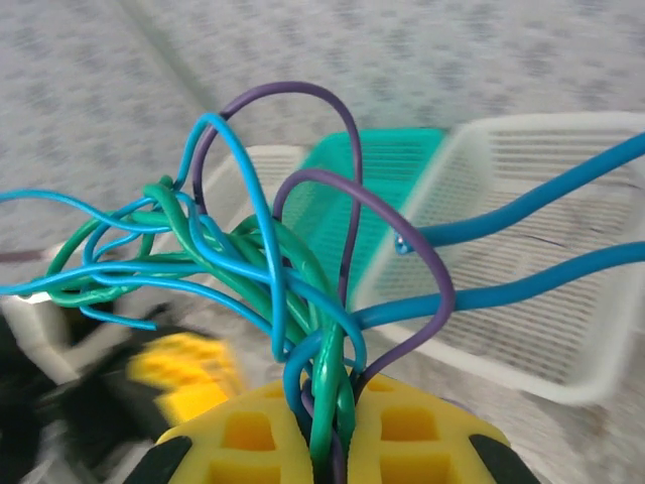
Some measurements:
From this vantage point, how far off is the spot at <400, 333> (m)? 0.416
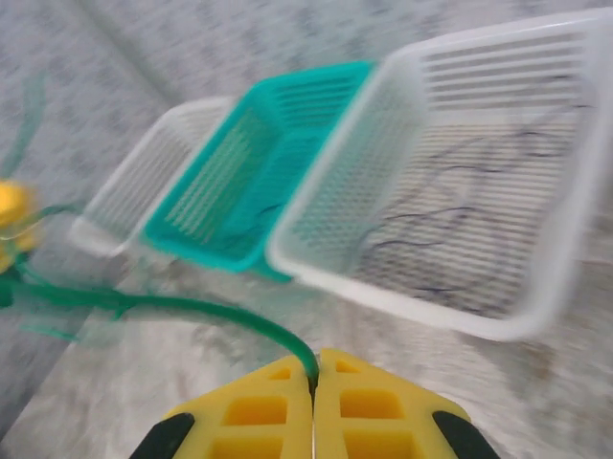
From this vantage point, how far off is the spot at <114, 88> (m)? 0.772
